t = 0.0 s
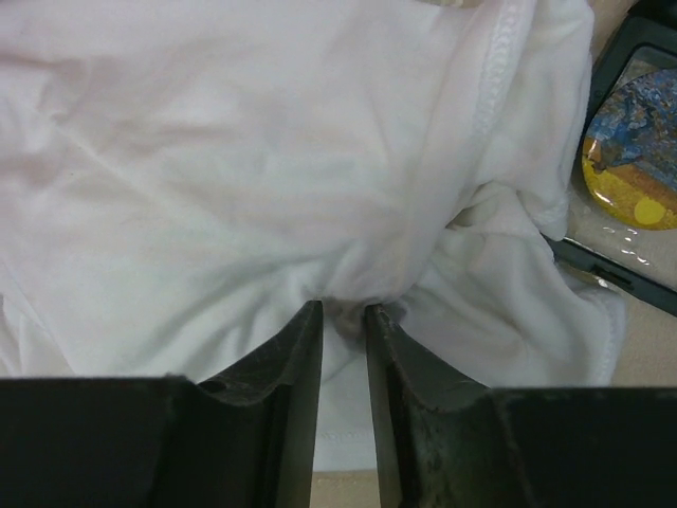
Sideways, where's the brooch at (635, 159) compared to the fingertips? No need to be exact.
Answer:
Maybe 8 cm to the right.
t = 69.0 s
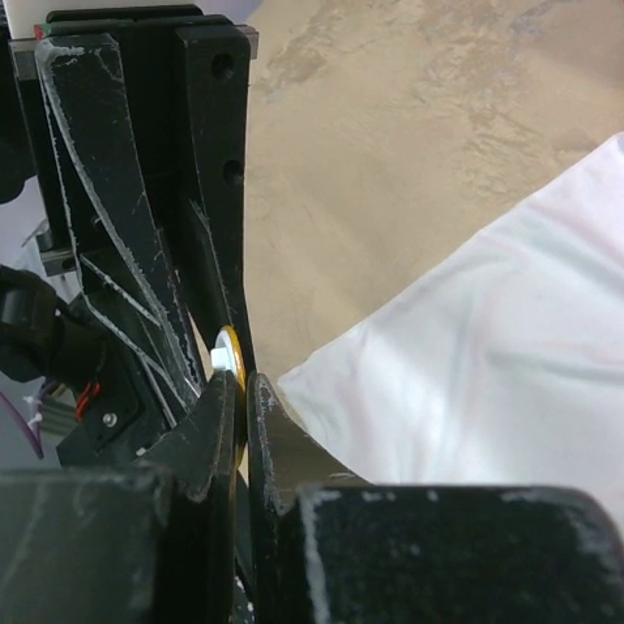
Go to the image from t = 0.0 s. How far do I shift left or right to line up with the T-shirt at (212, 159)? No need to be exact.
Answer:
Roughly 4 cm to the left.
